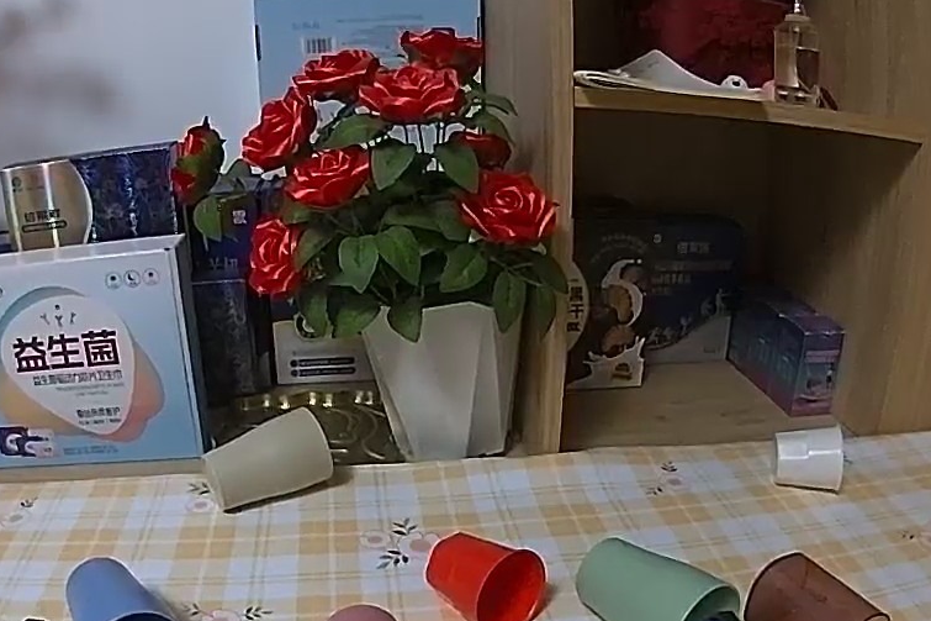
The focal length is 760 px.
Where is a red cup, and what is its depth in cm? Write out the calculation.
Location: (490, 584)
Opposite edges: (446, 536), (535, 618)
Size in the image = √((535 - 446)² + (618 - 536)²) = 121 px
True size ≈ 8.8 cm
Depth = focal length · true size / size in the image = 760 · 8.8 / 121 = 55.3 cm
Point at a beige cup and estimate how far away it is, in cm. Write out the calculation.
Location: (270, 461)
Opposite edges: (206, 484), (326, 441)
Size in the image = √((326 - 206)² + (484 - 441)²) = 127 px
True size ≈ 11.2 cm
Depth = focal length · true size / size in the image = 760 · 11.2 / 127 = 67.0 cm
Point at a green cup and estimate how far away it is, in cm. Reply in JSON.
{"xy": [650, 593], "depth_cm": 45.0}
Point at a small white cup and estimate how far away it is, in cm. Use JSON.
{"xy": [807, 461], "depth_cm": 63.0}
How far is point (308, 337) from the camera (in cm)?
95.3
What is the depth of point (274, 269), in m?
0.637
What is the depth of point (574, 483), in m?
0.685
